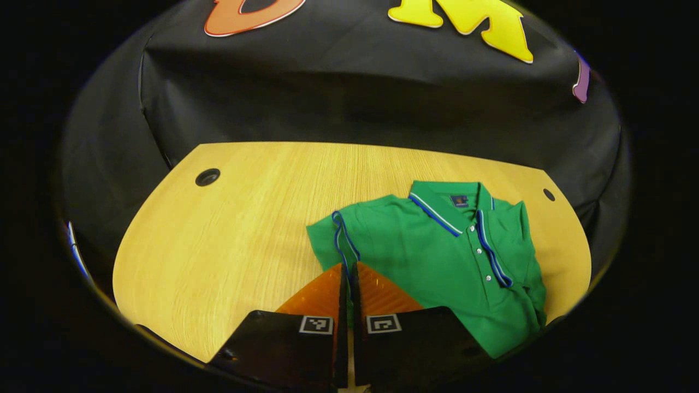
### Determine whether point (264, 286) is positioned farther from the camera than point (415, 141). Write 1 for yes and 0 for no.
0

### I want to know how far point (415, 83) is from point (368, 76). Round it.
approx. 0.09 m

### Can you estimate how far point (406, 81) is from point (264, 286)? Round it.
approx. 0.42 m

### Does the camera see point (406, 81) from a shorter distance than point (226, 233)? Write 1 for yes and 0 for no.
0

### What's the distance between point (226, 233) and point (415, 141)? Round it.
approx. 0.41 m

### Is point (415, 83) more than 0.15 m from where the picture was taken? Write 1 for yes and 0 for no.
1

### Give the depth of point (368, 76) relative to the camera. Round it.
approx. 0.25 m

